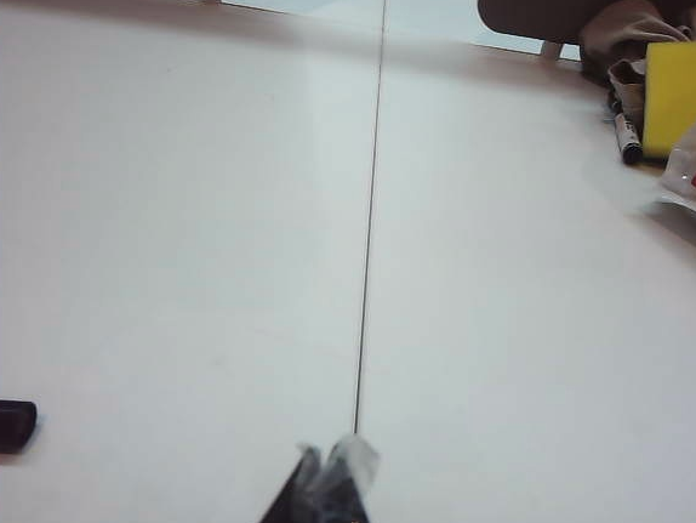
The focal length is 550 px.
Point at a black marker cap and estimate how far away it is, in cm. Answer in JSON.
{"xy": [7, 425], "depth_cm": 19.8}
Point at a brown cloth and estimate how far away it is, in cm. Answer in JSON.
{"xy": [626, 33], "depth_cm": 55.5}
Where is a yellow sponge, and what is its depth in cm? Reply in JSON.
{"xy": [686, 94], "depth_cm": 46.2}
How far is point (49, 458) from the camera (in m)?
0.202
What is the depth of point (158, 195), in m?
0.337
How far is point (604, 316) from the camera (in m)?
0.312
